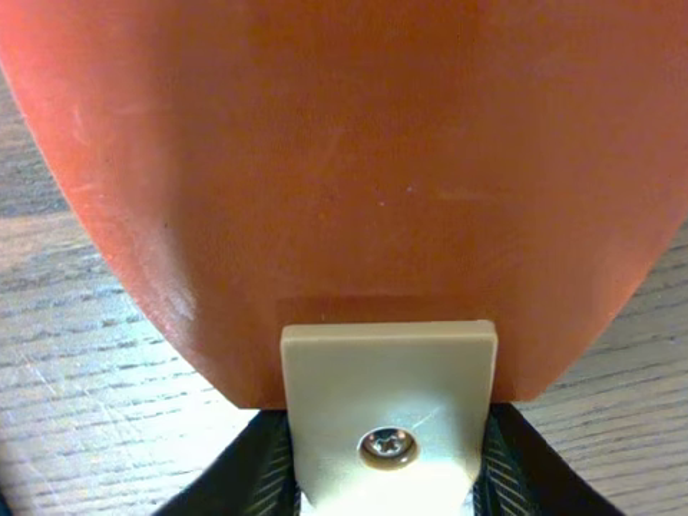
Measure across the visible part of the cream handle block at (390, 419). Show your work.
Actual size ≈ 3.3 cm
Edge pixels: (290, 422), (486, 417)
Size in pixels = √((486 - 290)² + (422 - 417)²) = 196 px
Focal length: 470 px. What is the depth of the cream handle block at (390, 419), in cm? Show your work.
Depth = focal length · actual size / size in pixels = 470 · 3.3 / 196 = 7.9 cm
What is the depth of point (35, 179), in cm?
7.4
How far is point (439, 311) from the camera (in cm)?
7.4
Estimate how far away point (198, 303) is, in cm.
7.6
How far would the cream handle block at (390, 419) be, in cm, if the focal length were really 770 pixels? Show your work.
Depth = focal length · actual size / size in pixels = 770 · 3.3 / 196 = 13.0 cm
